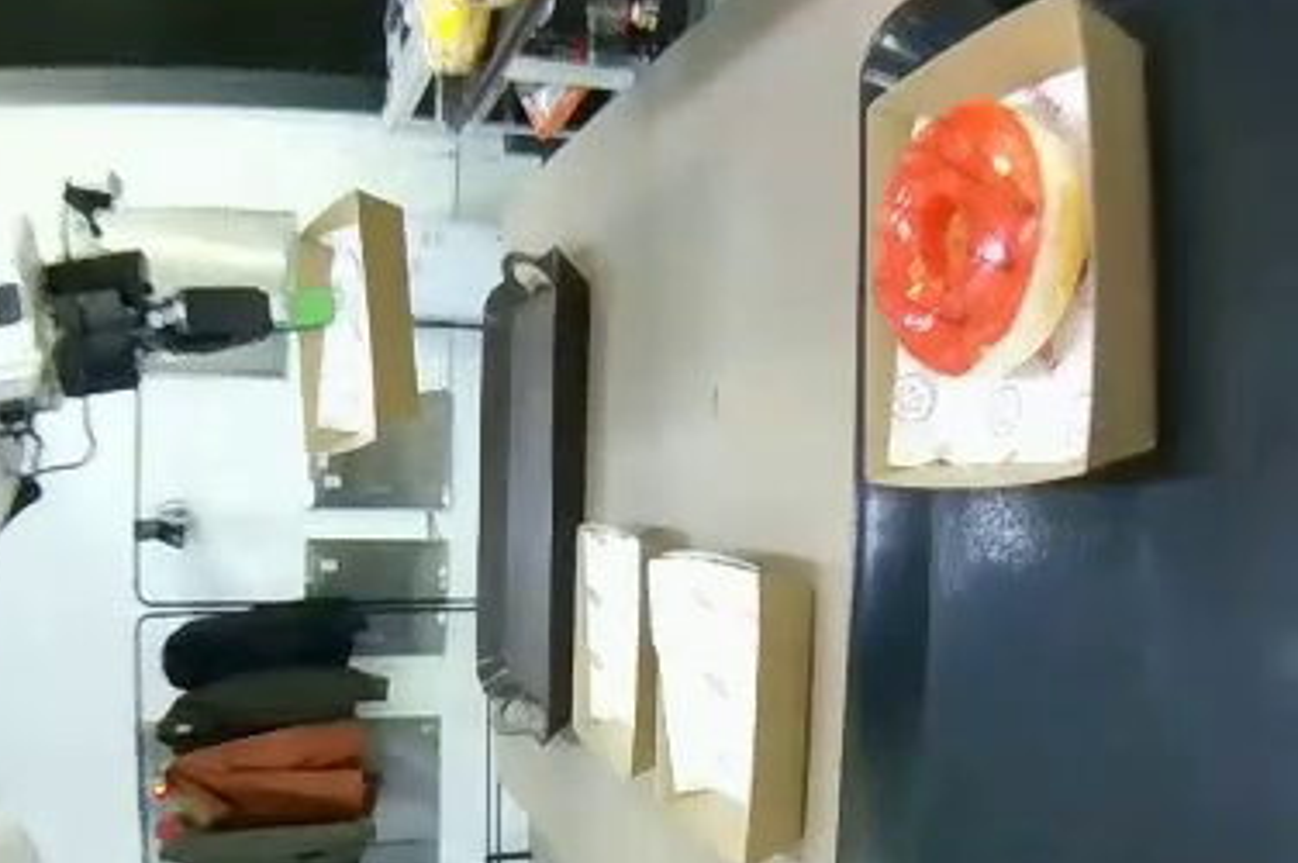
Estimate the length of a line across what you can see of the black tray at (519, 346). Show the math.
Actual size ~ 40.7 cm
Edges: (524, 729), (538, 260)
Apparent size = sqrt((538 - 524)**2 + (729 - 260)**2) = 469 px
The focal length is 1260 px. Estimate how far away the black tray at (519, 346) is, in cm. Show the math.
Distance = focal length * actual size / apparent size = 1260 * 40.7 / 469 = 109.3 cm
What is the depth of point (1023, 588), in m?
0.411
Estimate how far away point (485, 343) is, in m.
1.177
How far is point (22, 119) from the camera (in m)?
3.795
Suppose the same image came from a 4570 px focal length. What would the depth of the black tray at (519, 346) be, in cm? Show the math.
Distance = focal length * actual size / apparent size = 4570 * 40.7 / 469 = 396.6 cm
